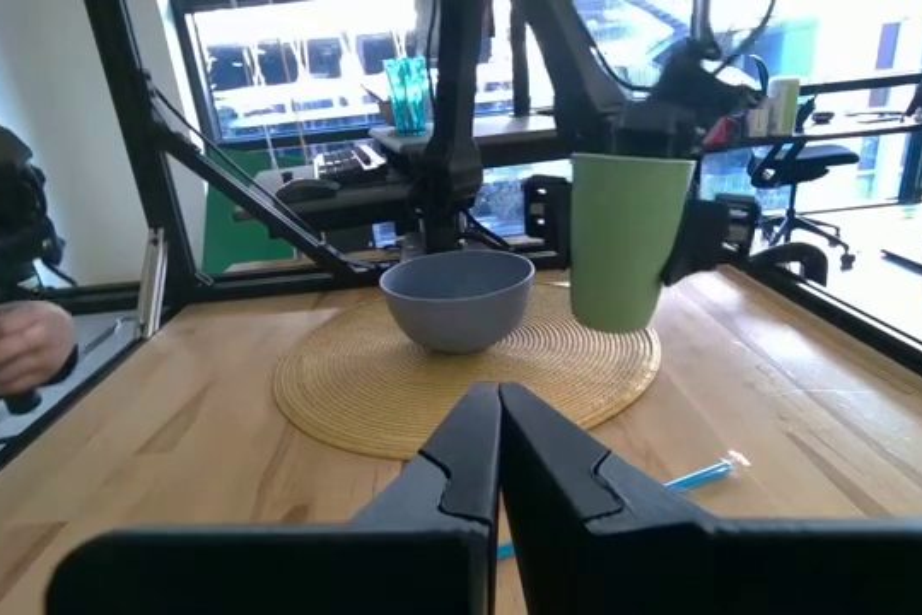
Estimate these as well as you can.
If this photo were rotated 180 degrees, would the green cup end up left of centre? yes
If the green cup were pushed directly toward the centre of the photo, which way would it move in the image, right or left? left
